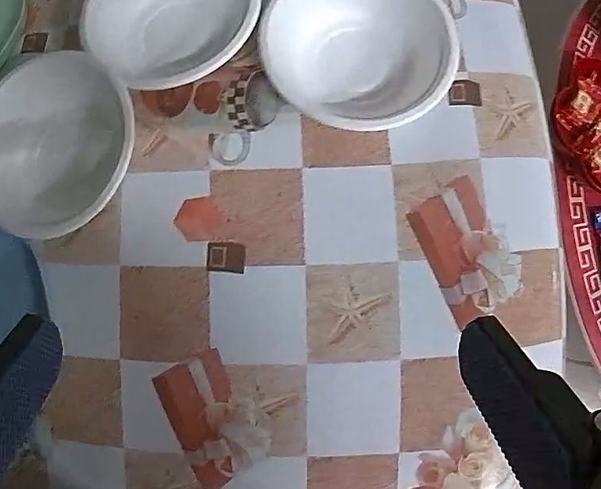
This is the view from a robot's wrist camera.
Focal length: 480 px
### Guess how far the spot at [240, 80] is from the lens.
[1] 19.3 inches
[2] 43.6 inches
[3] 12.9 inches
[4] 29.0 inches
[3] 12.9 inches

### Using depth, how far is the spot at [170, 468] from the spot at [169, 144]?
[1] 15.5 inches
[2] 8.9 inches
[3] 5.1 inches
[2] 8.9 inches

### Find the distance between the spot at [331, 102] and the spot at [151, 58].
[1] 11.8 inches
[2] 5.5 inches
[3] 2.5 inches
[2] 5.5 inches

